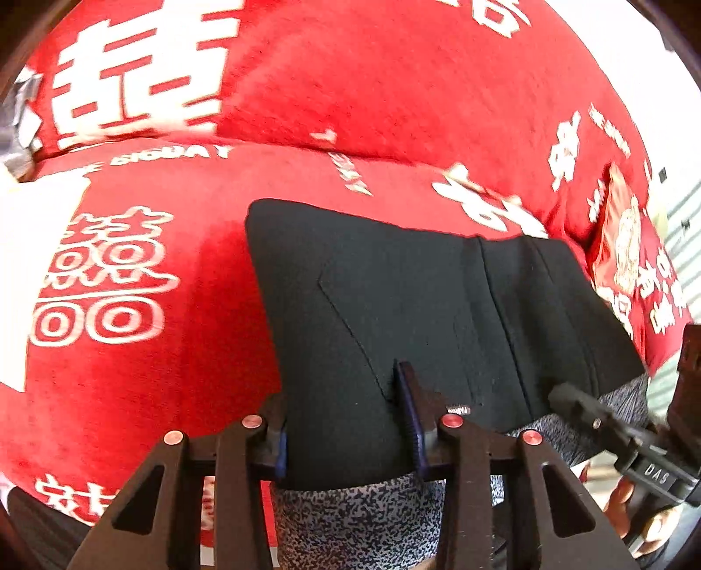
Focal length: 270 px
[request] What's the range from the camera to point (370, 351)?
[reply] 12.9 centimetres
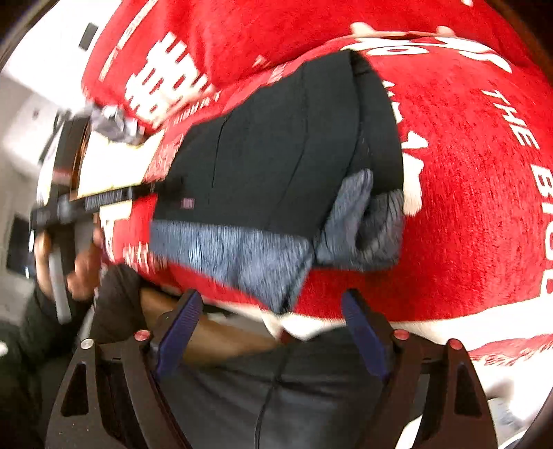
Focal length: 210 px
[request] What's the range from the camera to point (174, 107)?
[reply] 59.2 centimetres
